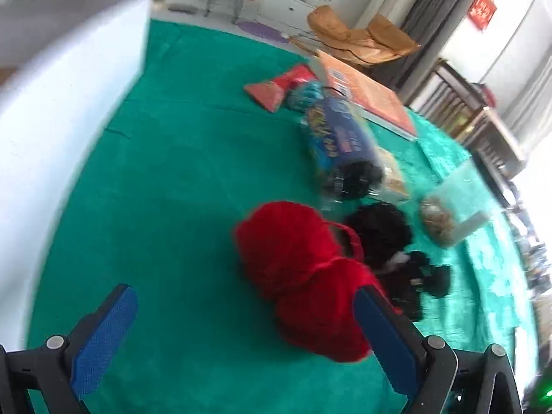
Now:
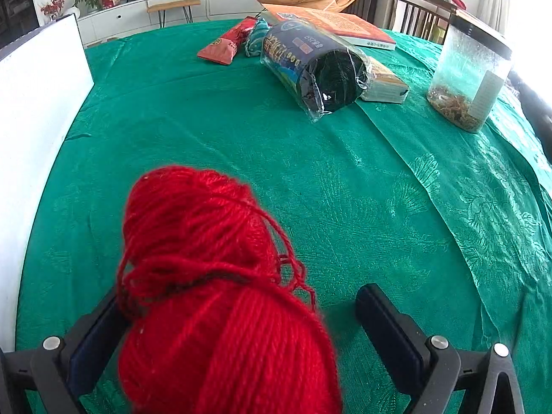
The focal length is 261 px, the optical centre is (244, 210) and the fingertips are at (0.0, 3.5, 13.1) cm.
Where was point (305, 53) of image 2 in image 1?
[344, 150]
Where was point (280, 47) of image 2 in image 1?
[324, 127]
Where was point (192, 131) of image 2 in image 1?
[225, 181]
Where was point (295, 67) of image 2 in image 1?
[329, 156]
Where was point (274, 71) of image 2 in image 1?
[307, 140]
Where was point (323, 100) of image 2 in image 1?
[338, 194]
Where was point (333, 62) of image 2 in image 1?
[362, 169]
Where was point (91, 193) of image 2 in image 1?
[127, 209]
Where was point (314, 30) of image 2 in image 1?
[358, 123]
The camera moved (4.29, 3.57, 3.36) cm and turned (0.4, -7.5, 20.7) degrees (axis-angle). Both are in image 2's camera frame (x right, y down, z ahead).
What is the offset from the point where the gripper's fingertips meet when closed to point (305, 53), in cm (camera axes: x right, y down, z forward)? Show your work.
Same point in image 1: (344, 150)
Lens distortion: too large to triangulate
Estimated depth ≈ 17.0 cm
Right of the camera ≈ 4.7 cm
Down from the camera ≈ -12.1 cm
From the fingertips = (right, down, depth) - fingertips = (4.7, -12.1, 17.0) - (0.0, 3.5, 13.1) = (4.7, -15.6, 3.9) cm
Is that point where the fingertips would close? no
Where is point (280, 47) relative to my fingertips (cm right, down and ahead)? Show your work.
Same point in image 1: (324, 127)
Lens distortion: too large to triangulate
Estimated depth ≈ 20.0 cm
Right of the camera ≈ 3.3 cm
Down from the camera ≈ -14.6 cm
From the fingertips = (right, down, depth) - fingertips = (3.3, -14.6, 20.0) - (0.0, 3.5, 13.1) = (3.3, -18.1, 6.9) cm
Is that point where the fingertips would close? no
